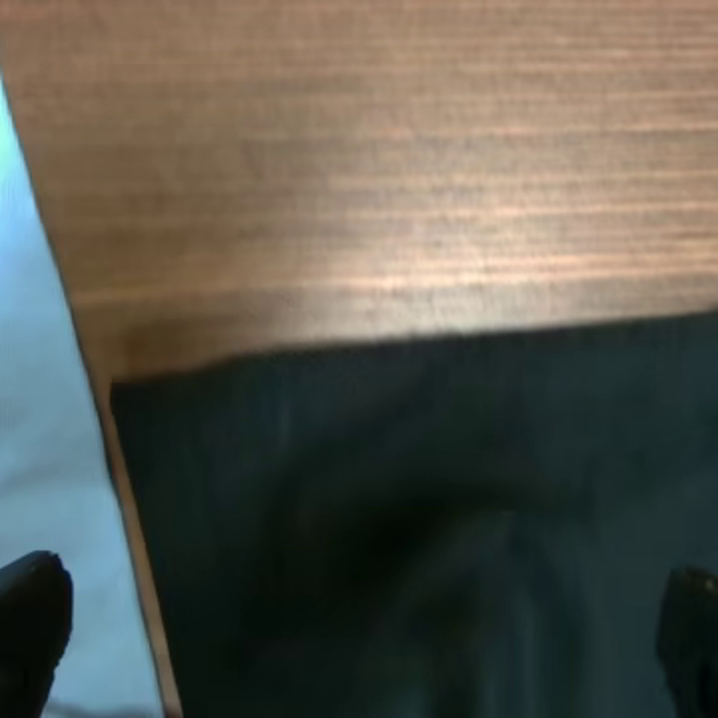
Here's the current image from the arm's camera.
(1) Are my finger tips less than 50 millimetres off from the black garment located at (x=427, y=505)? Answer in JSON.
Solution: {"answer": false}
